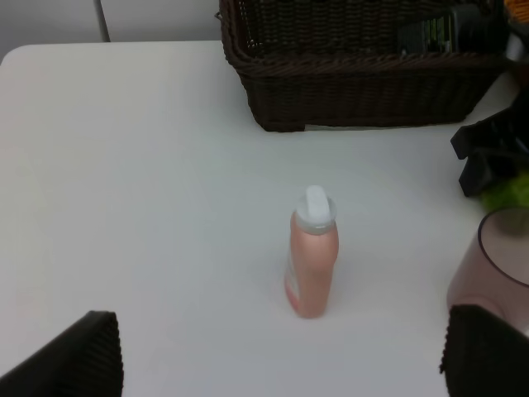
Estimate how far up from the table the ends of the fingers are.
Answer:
25.6 cm.
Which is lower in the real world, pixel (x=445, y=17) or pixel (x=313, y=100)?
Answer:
Pixel (x=313, y=100).
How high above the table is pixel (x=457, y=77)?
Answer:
8.0 cm.
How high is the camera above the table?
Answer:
37.0 cm.
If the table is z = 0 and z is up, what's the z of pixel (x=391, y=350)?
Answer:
0.0 cm.
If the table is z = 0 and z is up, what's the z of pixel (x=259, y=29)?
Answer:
3.3 cm.
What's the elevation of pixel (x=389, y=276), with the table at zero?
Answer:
0.0 cm.
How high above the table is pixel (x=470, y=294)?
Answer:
4.8 cm.
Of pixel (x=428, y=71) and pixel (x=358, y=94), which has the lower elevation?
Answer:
Pixel (x=358, y=94).
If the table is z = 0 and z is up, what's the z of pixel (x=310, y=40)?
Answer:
2.1 cm.
